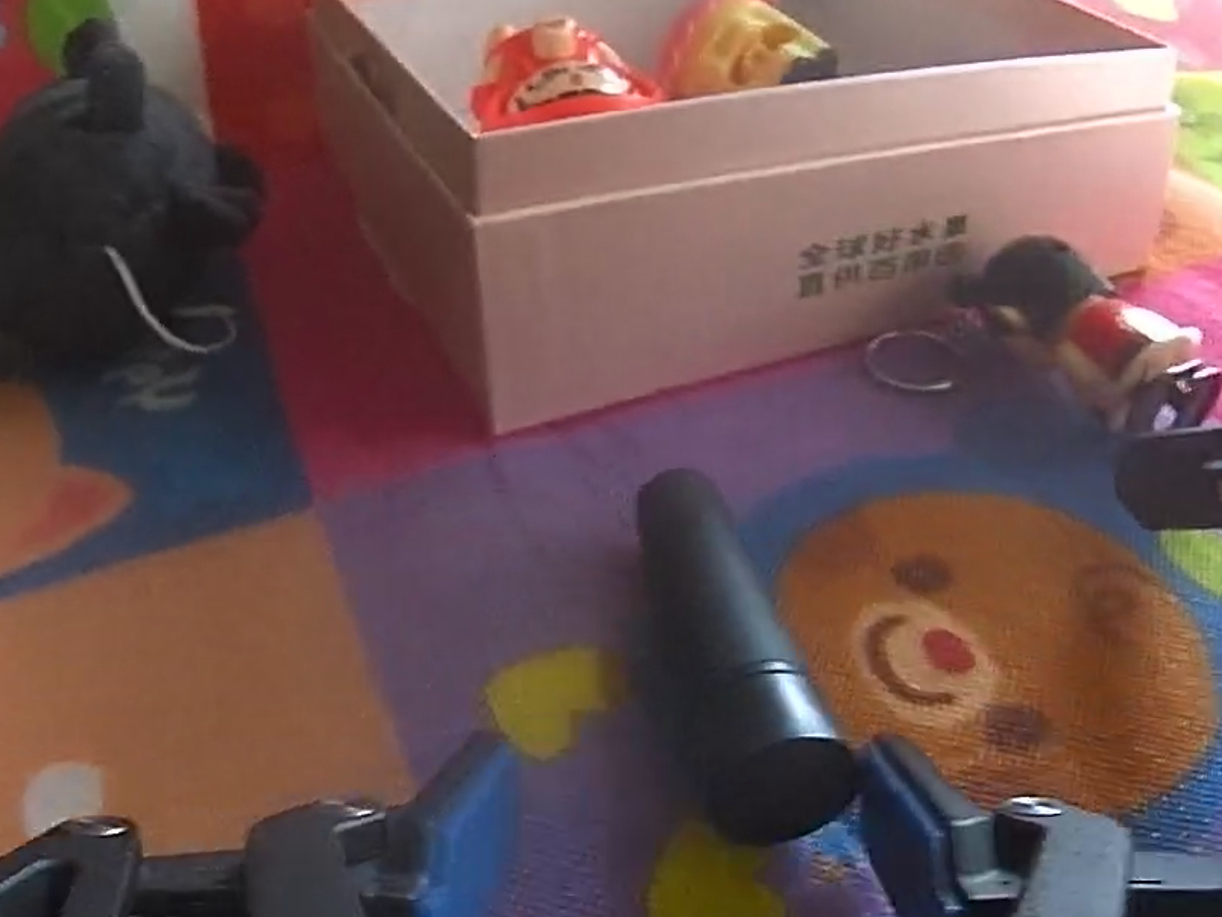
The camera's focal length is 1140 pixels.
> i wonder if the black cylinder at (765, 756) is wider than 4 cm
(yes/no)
No
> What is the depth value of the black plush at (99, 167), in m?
0.237 m from the camera.
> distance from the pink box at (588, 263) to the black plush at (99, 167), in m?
Around 0.123 m.
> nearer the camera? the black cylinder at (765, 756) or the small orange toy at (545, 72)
the black cylinder
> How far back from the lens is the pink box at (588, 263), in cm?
The depth is 22.7 cm.
